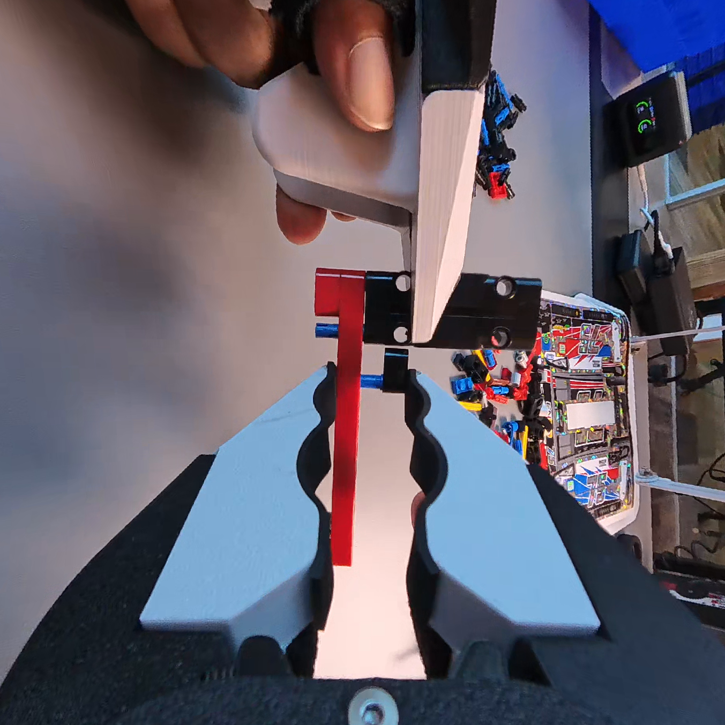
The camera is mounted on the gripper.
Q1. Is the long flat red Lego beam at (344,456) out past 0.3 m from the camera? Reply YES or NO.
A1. NO

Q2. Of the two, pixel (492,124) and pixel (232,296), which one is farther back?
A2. pixel (492,124)

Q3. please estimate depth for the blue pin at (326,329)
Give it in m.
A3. about 0.143 m

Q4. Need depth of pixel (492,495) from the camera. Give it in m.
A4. about 0.082 m

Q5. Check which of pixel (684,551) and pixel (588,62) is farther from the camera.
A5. pixel (684,551)

